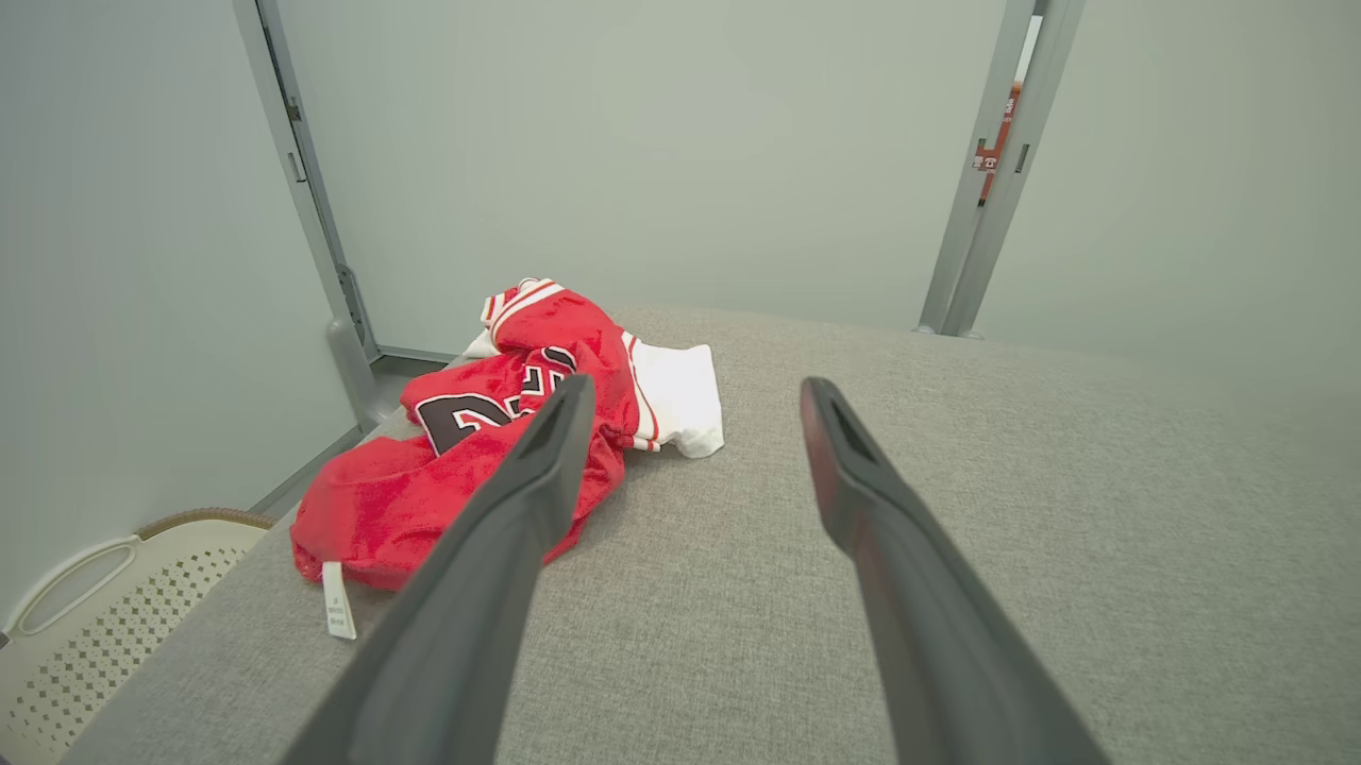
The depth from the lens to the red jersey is 23.0 centimetres.
